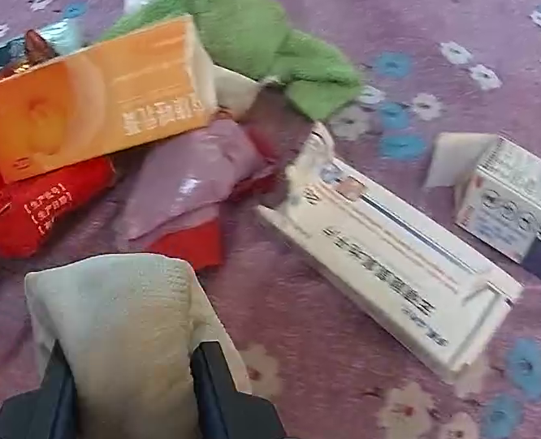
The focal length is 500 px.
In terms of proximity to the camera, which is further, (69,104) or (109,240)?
(109,240)

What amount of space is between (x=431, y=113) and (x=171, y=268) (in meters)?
0.211

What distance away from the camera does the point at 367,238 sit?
8.18 inches

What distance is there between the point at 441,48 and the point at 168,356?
0.297 m

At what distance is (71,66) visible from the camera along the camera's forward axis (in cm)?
19.2

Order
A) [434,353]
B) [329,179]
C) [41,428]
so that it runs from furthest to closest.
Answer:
[329,179] > [434,353] > [41,428]

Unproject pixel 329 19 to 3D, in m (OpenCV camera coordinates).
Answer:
(0.047, -0.137, 0.329)

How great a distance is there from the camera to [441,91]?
29.0 cm

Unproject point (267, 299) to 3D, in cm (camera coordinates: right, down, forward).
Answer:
(-0.1, 3.3, 20.7)

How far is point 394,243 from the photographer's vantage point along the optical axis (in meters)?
0.206

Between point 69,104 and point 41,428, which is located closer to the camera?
point 41,428

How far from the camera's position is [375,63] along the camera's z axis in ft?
0.993

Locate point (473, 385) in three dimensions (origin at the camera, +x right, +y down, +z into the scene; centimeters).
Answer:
(8.9, 6.6, 19.0)

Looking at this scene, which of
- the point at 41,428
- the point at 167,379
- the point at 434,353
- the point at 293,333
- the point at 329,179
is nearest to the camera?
the point at 41,428

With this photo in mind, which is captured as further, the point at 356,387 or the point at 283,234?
the point at 283,234

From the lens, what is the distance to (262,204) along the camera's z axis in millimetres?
230

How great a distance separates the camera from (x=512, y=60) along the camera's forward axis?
0.318 meters

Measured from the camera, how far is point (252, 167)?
214mm

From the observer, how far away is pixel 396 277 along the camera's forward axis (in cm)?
19.6

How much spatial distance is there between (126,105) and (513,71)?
10.48 inches

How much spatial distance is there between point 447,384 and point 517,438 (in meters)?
0.042

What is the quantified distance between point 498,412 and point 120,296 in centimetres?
16.5

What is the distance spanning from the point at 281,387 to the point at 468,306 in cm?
8.1
